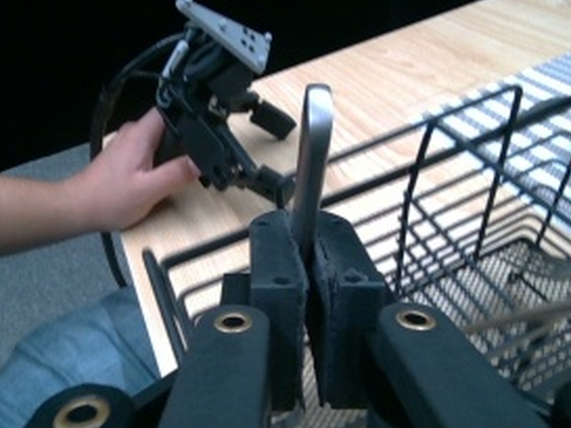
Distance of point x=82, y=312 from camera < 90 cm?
Yes
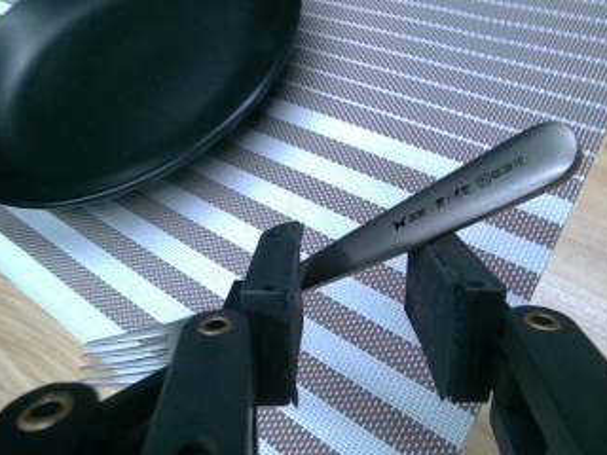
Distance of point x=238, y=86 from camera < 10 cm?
No
